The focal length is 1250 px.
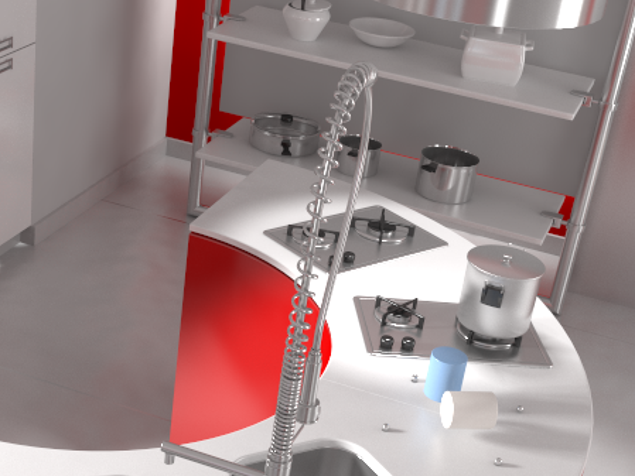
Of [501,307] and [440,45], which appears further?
[440,45]

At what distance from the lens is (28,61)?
4.85 m

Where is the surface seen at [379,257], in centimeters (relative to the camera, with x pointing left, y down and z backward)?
(-17, 6, -344)

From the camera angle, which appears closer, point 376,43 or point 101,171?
point 376,43

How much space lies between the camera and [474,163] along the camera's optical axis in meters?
5.22

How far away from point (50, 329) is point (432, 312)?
1.92 metres

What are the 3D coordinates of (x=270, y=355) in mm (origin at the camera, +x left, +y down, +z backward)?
(129, 323, -3441)

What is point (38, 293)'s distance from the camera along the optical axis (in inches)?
191

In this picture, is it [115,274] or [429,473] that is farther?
[115,274]

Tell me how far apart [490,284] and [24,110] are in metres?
2.54

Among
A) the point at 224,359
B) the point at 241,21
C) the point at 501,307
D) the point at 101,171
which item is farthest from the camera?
the point at 101,171

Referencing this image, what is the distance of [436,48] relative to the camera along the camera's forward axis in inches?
208

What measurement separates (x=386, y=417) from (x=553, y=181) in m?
2.92

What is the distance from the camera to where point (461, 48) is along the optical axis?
536 centimetres

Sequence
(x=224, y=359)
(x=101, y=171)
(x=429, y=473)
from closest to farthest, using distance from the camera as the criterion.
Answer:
(x=429, y=473)
(x=224, y=359)
(x=101, y=171)

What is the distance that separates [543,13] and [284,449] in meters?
1.25

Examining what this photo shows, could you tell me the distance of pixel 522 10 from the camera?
2734mm

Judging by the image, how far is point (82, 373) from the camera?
4350 mm

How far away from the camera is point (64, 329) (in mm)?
4612

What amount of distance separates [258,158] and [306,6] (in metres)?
0.66

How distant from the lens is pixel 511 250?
3.10 meters

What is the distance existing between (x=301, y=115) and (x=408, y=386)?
2.89 m

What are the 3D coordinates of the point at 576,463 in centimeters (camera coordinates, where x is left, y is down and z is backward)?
(-55, 48, -264)
